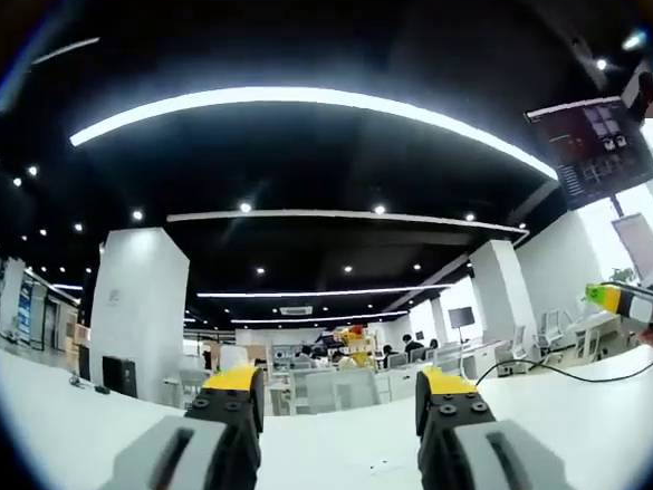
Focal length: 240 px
Please tell me the depth of the surface at (x=392, y=420) as seen from the camera. approx. 0.58 metres
Give the depth of the surface at (x=423, y=274) relative to the camera. approx. 5.46 metres
Compute the norm of the vector from the surface at (x=426, y=327) to the surface at (x=392, y=420). approx. 5.77 metres
